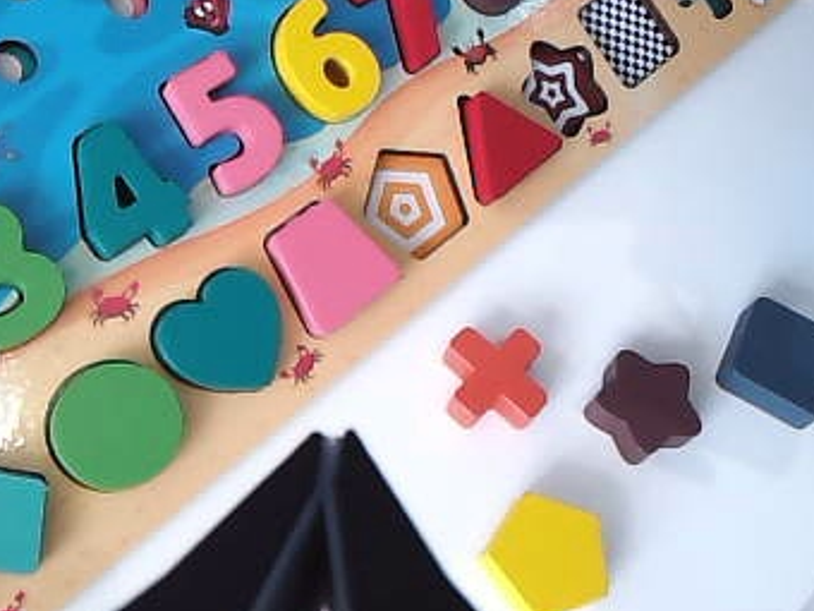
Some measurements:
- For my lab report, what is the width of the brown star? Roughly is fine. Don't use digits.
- Three centimetres
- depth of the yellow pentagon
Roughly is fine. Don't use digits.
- Thirty centimetres
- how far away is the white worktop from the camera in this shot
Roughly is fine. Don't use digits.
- Thirty-eight centimetres
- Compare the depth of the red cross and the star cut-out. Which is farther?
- The star cut-out
